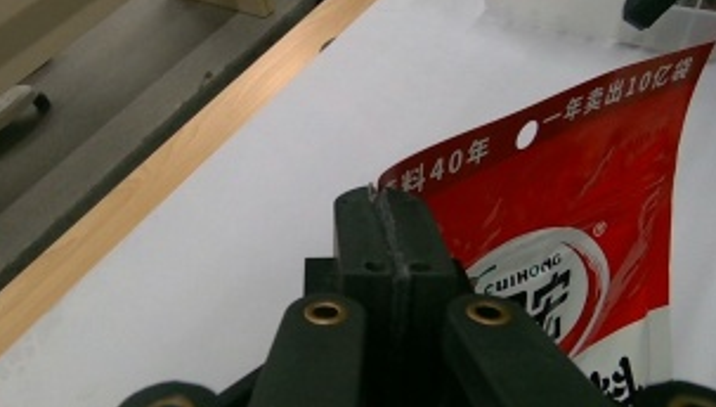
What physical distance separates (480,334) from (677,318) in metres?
0.29

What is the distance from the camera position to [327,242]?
38.9cm

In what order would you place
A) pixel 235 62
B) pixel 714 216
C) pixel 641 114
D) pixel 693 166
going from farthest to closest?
pixel 235 62, pixel 693 166, pixel 714 216, pixel 641 114

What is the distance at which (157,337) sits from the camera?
367 mm

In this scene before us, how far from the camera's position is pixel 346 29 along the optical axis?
21.78 inches

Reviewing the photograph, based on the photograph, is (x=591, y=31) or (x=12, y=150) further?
(x=12, y=150)

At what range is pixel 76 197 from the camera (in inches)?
55.10

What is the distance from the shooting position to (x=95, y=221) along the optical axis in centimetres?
47.9

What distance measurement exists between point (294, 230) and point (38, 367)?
21.8 cm

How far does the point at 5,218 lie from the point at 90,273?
126.6cm

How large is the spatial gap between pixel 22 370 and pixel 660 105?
435mm

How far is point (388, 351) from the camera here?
0.08m

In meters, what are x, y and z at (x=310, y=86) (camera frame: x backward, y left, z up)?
(-0.506, 0.048, 0.116)

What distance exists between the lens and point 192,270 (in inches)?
15.64

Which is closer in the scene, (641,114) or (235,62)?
(641,114)

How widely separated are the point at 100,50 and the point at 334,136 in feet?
5.82

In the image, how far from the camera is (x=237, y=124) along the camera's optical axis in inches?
20.65

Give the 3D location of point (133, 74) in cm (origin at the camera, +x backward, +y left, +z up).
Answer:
(-171.3, 77.5, 44.4)

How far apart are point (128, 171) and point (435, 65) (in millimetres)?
1183

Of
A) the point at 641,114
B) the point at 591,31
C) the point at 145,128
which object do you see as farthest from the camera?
the point at 145,128

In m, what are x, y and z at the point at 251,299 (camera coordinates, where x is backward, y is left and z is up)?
(-0.371, 0.078, -0.070)

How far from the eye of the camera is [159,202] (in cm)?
47.6

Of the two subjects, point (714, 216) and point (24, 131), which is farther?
point (24, 131)
